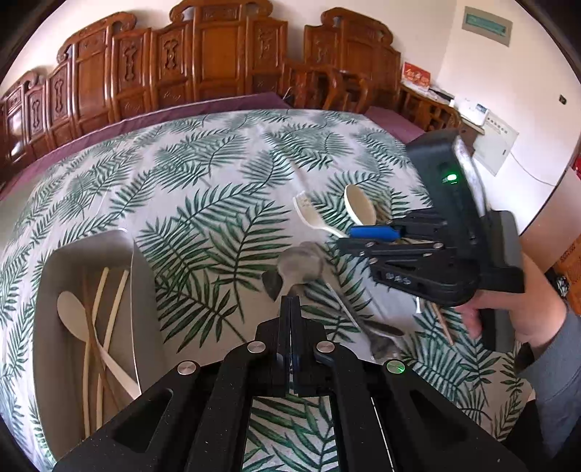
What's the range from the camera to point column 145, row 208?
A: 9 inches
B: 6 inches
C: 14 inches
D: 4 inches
A
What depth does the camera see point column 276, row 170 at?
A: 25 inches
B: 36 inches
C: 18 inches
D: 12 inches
D
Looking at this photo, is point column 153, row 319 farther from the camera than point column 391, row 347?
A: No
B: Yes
A
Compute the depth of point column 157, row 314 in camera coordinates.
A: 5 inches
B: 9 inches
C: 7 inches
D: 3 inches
C
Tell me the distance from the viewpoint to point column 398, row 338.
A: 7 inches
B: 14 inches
A
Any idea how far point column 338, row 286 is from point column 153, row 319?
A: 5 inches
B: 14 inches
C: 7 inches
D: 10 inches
C
